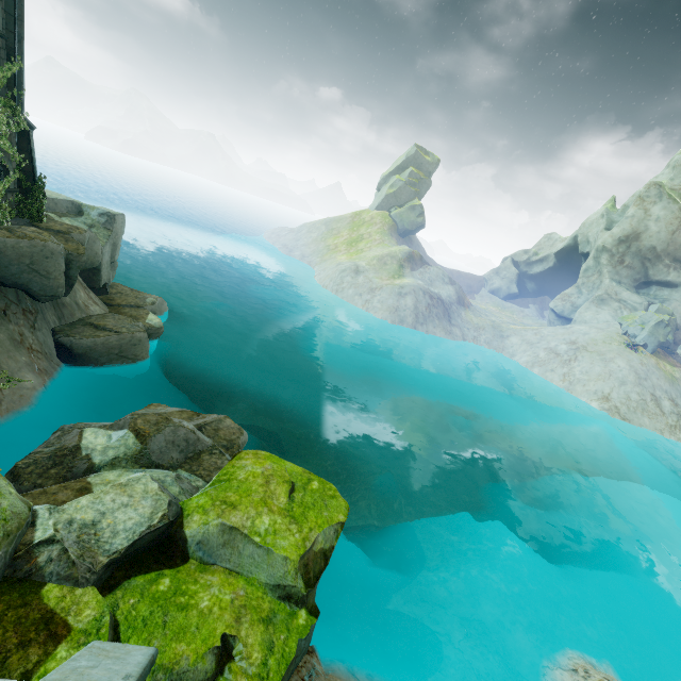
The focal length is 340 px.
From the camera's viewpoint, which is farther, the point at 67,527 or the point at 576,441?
the point at 576,441

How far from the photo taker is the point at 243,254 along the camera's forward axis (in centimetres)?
6212

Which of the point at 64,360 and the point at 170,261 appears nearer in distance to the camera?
the point at 64,360

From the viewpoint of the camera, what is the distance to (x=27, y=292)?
13.3 metres

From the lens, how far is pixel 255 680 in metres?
5.77

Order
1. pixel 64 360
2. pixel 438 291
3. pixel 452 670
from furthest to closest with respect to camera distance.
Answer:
pixel 438 291 → pixel 64 360 → pixel 452 670

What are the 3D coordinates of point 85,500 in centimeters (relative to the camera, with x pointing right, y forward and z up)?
(-519, 693, -326)

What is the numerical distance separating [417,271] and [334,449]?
1256 inches

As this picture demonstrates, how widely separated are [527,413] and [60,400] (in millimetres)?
35910

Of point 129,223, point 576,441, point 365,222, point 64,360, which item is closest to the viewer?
point 64,360

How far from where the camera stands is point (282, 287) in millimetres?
54062

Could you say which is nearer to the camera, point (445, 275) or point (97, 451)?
point (97, 451)

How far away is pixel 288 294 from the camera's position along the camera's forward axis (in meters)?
48.9

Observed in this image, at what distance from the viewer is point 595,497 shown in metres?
23.0

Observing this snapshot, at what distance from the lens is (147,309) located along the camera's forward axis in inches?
806

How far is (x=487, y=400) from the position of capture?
3550 centimetres

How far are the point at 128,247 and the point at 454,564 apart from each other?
6071 centimetres

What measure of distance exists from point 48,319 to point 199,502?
12.4m

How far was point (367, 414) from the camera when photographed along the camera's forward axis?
31.6 meters

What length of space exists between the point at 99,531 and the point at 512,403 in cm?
3601

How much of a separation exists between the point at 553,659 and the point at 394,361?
2750 centimetres

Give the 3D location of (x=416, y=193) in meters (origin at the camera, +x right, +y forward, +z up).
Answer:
(14.68, 65.69, 28.43)

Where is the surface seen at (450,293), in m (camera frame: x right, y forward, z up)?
(15.79, 48.81, 6.79)
